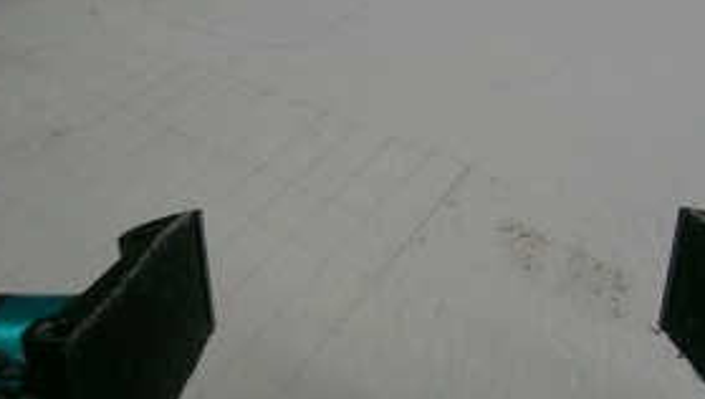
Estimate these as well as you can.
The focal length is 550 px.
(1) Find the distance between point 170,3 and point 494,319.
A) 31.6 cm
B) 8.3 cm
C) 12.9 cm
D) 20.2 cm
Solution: A
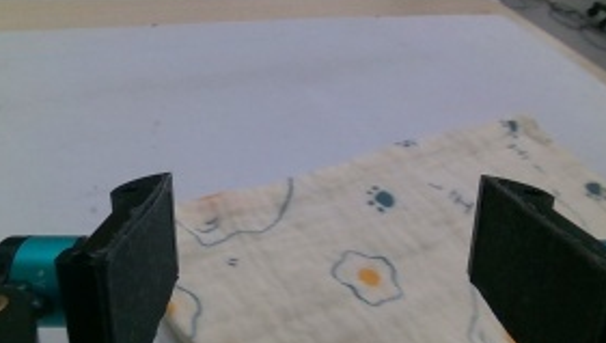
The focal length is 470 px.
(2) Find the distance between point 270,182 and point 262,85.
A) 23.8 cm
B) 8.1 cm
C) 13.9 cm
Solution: B
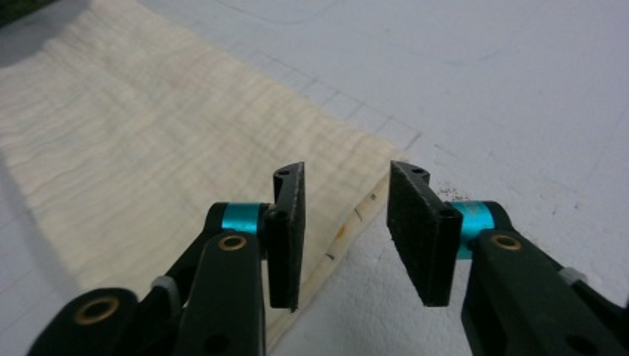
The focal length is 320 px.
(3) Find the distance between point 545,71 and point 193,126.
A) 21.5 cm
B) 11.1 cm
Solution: A
